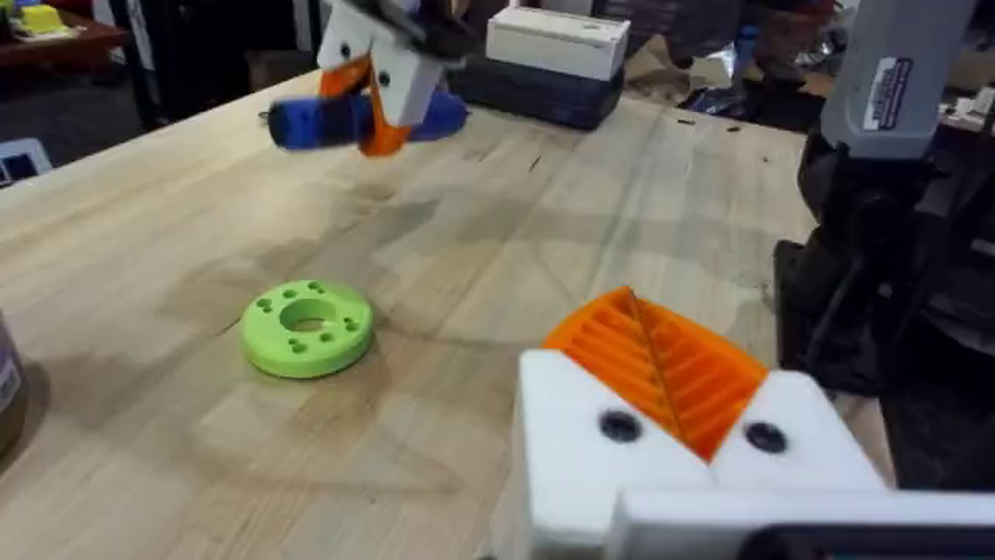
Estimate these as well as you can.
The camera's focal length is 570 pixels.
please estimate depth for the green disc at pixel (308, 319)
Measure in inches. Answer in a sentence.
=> The estimated depth of the green disc at pixel (308, 319) from the camera is 16.4 in.
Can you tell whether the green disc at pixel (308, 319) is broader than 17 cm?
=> no
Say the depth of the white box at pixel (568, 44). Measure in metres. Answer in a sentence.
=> The camera is separated from the white box at pixel (568, 44) by 0.781 m.
